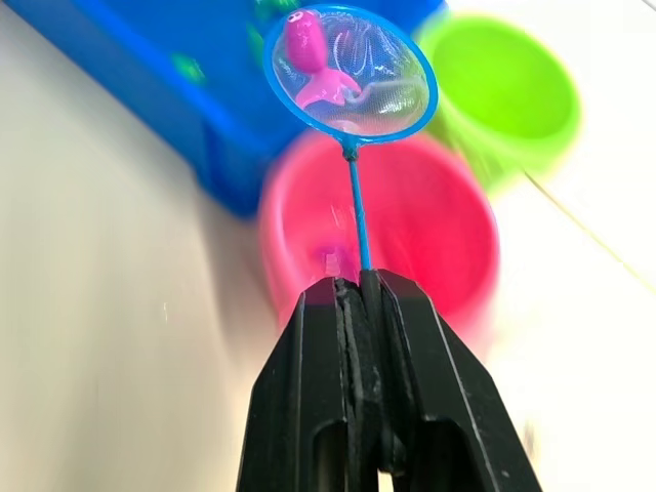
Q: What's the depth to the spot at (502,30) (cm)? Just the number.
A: 24.6
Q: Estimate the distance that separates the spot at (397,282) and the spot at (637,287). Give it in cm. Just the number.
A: 28.9
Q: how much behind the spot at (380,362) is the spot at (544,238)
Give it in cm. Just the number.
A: 21.7
